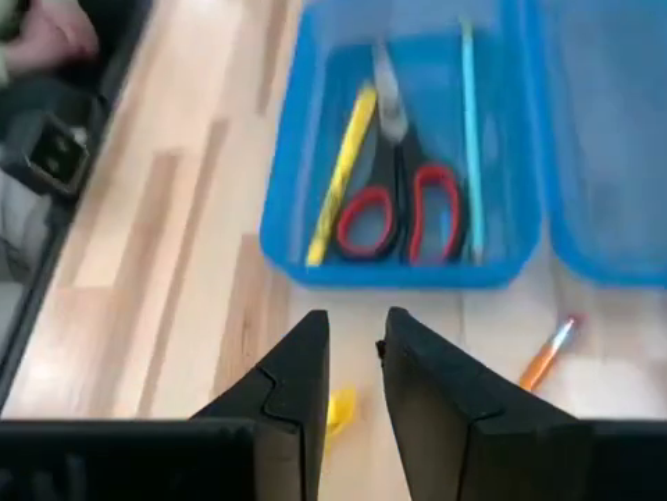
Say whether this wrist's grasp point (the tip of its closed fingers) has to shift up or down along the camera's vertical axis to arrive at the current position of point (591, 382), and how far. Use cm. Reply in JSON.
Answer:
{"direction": "down", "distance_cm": 4.0}

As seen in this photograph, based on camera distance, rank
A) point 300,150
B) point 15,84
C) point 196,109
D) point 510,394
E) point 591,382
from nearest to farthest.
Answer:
point 510,394, point 591,382, point 300,150, point 196,109, point 15,84

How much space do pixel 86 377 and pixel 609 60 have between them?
375 millimetres

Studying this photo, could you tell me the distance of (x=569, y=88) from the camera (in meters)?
0.281

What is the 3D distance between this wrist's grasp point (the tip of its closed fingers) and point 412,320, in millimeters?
18

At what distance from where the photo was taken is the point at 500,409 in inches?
2.41

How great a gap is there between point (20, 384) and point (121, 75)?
0.892 ft

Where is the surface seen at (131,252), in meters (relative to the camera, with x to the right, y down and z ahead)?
(-0.138, 0.001, 0.301)

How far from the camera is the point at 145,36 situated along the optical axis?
41.6cm

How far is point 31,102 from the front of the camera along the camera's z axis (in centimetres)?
92.4

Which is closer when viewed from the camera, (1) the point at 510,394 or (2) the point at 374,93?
(1) the point at 510,394

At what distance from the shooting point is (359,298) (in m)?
0.250

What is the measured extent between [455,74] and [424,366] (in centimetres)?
27.9

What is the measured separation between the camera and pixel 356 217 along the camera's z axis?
0.882ft

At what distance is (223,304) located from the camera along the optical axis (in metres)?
0.267

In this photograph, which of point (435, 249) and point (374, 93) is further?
point (374, 93)

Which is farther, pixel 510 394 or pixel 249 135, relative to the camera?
pixel 249 135

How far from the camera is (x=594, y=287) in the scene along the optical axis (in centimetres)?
22.6

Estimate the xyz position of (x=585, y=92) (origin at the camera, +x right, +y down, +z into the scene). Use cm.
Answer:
(15.2, -9.5, 27.8)

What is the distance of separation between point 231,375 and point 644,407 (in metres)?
0.196

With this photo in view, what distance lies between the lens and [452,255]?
241mm

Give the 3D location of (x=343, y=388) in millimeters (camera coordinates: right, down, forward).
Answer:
(5, 70, 228)

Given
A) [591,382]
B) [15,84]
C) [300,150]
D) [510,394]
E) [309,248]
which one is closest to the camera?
[510,394]

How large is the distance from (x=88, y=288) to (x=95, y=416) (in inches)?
3.43

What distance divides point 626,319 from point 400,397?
181 mm

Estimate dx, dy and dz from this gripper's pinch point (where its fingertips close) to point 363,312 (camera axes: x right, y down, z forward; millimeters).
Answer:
(10, 14, 136)

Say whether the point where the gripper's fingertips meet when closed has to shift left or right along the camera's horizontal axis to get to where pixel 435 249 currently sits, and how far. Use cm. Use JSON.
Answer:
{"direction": "right", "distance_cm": 5.0}
